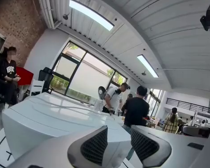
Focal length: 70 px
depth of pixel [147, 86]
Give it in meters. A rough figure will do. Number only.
3.7
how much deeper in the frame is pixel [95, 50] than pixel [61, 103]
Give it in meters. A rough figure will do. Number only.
2.6
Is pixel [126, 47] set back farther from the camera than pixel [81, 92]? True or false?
false
